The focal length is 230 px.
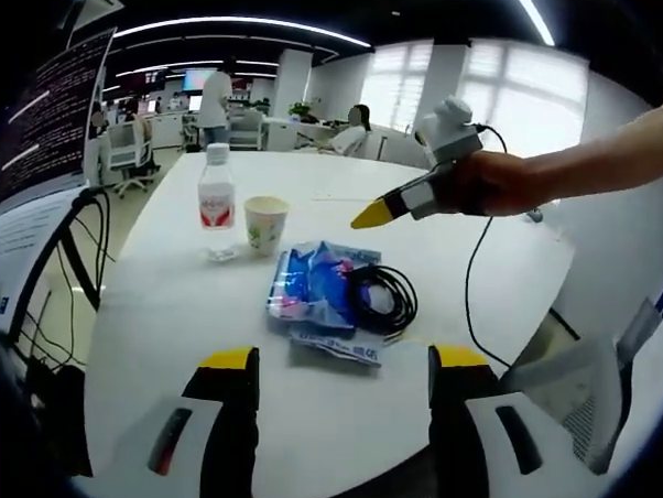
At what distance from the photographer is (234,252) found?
363 millimetres

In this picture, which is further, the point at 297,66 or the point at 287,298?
the point at 297,66

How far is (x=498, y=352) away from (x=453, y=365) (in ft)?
0.977

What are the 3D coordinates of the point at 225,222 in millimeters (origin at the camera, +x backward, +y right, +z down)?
(-308, -153, -38)

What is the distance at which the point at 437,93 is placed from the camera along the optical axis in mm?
2591

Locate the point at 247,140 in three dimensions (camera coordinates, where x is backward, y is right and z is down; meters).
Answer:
(-2.807, -1.173, -1.477)

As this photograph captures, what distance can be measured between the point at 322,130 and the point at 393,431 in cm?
367.4

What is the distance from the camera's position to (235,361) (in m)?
0.085

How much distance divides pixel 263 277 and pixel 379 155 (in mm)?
3488

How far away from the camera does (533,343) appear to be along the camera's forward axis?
0.919 feet

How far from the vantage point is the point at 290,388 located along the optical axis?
0.204 m

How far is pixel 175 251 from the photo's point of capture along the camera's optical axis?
1.105 ft

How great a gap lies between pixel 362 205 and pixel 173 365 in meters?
0.584

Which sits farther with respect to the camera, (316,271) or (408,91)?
(408,91)

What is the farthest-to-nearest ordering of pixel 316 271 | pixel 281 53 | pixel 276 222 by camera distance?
1. pixel 281 53
2. pixel 276 222
3. pixel 316 271

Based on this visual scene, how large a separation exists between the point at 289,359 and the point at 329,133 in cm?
364.3

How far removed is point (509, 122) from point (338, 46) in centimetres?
442.1

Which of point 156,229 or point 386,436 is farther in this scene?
point 156,229

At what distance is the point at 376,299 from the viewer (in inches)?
13.01

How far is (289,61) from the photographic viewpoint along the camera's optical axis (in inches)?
179.97

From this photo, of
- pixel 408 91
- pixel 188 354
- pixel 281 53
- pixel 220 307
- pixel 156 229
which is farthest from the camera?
pixel 281 53

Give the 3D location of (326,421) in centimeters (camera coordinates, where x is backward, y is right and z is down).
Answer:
(-18.0, -0.7, 16.6)

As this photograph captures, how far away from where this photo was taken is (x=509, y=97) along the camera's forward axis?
1.668 meters
